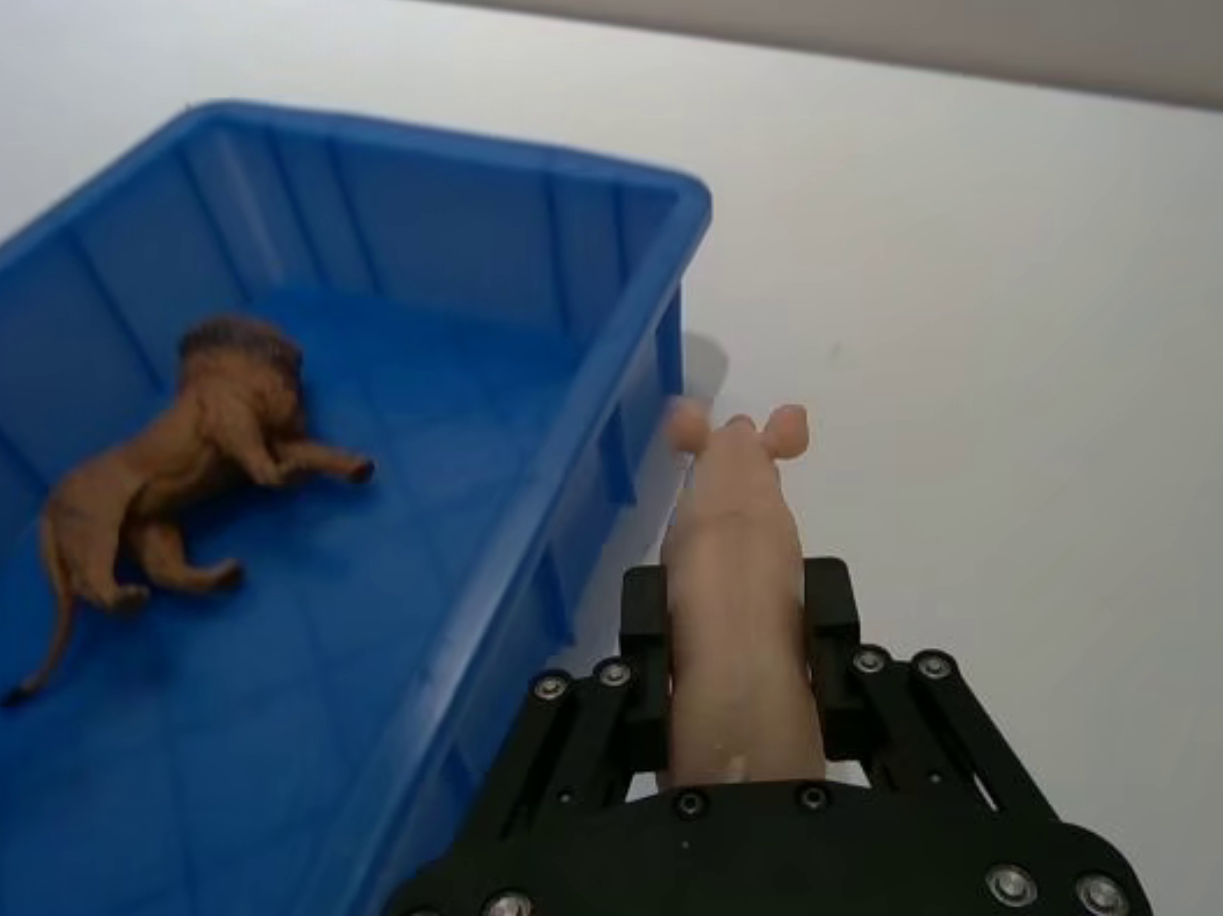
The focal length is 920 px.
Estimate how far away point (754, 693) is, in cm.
15.2
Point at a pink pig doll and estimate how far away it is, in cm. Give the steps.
Pixel: (735, 524)
Edge pixels: (669, 593), (801, 590)
Apparent span = √((801 - 669)² + (593 - 590)²) = 132 px
True span ≈ 2.4 cm
Distance from the camera = focal length · true span / apparent span = 920 · 2.4 / 132 = 16.7 cm
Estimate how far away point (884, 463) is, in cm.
29.2
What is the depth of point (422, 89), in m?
0.453
